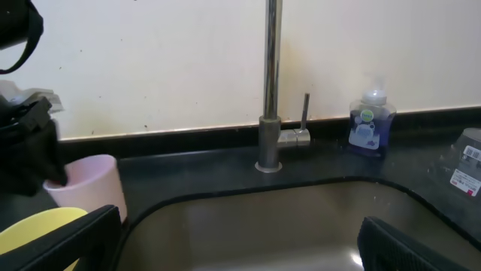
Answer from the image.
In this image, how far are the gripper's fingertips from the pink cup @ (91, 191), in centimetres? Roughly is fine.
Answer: 25 centimetres
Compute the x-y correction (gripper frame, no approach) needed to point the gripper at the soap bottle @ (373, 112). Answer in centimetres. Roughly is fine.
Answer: Right 24 centimetres, down 10 centimetres
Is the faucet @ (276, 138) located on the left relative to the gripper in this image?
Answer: No
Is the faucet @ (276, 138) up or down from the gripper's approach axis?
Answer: Down
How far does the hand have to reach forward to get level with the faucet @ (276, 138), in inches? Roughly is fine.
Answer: 11 inches
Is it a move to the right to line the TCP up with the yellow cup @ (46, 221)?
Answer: No
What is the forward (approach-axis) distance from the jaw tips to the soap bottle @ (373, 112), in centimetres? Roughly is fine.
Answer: 36 centimetres
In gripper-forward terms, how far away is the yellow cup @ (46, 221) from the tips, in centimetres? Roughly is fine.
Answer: 9 centimetres
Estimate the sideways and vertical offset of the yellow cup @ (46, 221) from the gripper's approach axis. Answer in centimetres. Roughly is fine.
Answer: Left 19 centimetres, down 10 centimetres
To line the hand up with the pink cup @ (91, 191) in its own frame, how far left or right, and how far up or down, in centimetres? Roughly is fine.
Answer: Left 17 centimetres, down 11 centimetres
